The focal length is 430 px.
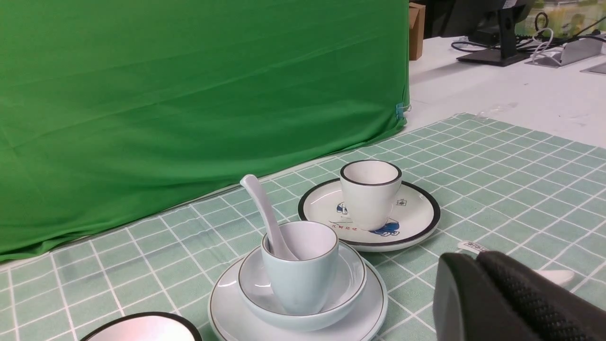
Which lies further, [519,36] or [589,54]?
[519,36]

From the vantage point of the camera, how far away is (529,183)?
672 millimetres

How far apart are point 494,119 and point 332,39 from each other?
440 mm

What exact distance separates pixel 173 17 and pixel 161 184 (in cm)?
23.4

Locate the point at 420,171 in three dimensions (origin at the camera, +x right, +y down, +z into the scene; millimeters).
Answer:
(196, -7, 726)

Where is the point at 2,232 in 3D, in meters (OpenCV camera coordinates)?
(-0.379, 0.072, 0.538)

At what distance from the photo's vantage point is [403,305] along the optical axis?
44.8 centimetres

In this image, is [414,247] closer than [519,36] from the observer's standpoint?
Yes

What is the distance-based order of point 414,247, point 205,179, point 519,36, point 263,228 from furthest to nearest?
point 519,36, point 205,179, point 263,228, point 414,247

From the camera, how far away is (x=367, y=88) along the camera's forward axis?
2.683 feet

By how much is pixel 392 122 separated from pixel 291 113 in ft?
0.874

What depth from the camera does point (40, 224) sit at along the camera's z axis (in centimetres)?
56.2

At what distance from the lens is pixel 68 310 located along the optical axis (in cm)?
46.1

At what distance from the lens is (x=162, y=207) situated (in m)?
0.644

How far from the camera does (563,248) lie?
522 millimetres

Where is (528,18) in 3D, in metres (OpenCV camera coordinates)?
(0.890, -0.625, 1.707)

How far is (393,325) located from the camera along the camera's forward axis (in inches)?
16.64

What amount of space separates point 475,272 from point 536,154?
2.515ft

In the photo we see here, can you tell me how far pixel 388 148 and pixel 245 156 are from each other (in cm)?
28.6

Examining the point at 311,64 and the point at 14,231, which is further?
the point at 311,64

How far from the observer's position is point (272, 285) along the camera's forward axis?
1.336 ft

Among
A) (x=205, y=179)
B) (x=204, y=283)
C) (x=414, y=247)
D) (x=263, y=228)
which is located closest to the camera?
(x=204, y=283)

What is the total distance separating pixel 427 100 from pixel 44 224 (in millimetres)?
880
